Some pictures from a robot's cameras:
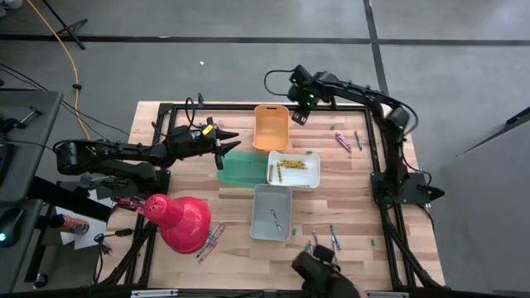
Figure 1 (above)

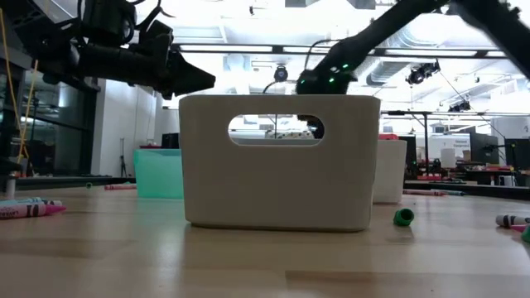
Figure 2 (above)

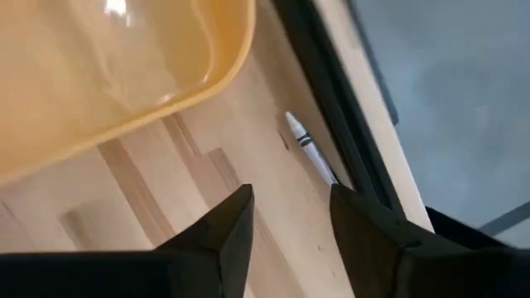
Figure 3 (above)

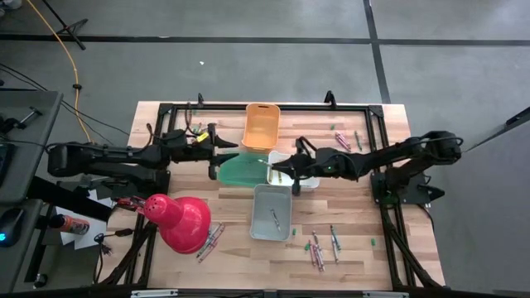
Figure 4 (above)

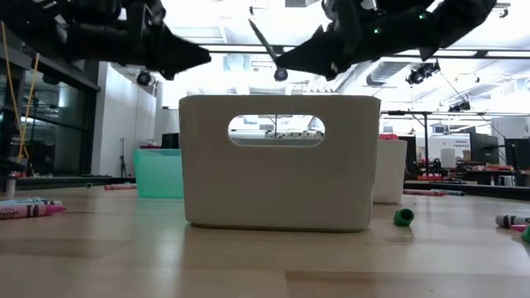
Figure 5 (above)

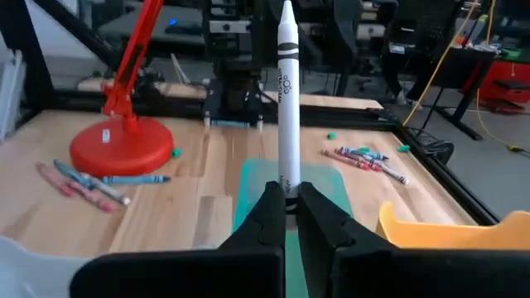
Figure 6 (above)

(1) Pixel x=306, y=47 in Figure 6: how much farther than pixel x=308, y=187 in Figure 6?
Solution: 10 centimeters.
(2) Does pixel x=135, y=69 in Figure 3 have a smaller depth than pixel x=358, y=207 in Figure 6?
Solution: Yes.
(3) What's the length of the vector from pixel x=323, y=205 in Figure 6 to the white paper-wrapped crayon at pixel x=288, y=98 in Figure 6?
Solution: 4 centimeters.
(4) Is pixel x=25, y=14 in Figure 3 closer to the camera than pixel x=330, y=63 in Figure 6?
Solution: Yes.
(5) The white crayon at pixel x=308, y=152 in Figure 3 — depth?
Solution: 18 centimeters.
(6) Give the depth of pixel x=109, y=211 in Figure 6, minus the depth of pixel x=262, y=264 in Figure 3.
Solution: 14 centimeters.
